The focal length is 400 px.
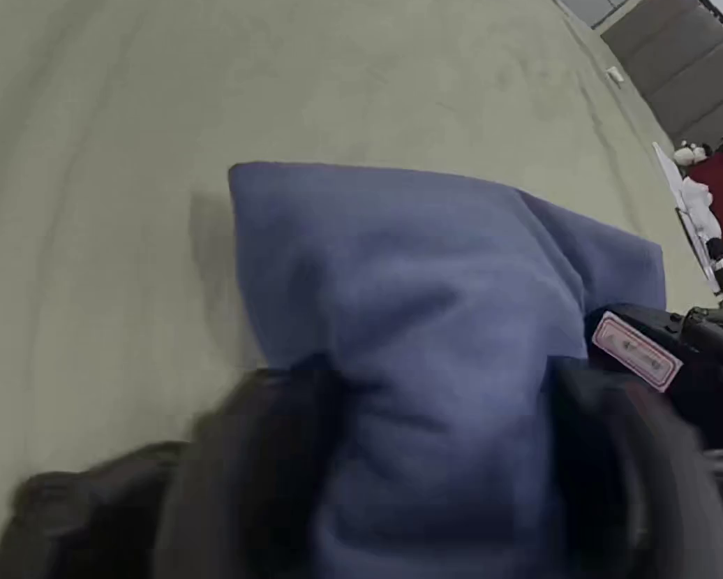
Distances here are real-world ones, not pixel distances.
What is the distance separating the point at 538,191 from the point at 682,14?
1141mm

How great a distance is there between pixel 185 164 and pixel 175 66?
0.155 ft

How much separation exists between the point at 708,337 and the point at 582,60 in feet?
2.235

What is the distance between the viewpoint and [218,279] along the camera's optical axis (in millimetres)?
121

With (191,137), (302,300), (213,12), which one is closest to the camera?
(302,300)

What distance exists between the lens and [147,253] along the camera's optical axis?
112 mm

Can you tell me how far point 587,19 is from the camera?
2427mm

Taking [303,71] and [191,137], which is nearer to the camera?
[191,137]

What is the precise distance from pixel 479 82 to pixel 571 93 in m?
0.239

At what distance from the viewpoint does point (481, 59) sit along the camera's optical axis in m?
0.292

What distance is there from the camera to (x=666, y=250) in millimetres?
384

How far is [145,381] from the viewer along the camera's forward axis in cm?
10.1

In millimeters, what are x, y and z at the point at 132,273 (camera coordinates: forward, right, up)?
(108, -68, 1)

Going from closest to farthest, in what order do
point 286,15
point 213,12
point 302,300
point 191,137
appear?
point 302,300 < point 191,137 < point 213,12 < point 286,15

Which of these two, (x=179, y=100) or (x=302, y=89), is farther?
(x=302, y=89)

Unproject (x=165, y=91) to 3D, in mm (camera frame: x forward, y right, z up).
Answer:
(130, -79, 69)

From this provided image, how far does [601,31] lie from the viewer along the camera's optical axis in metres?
0.943

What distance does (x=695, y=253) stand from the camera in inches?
18.49

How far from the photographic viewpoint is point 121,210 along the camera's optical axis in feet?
0.364

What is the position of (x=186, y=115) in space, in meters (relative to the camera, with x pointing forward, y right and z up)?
(0.132, -0.069, 0.060)

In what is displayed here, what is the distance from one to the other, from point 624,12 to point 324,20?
130.3cm

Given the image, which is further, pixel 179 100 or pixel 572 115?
pixel 572 115

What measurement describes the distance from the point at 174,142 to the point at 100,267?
5.2 cm
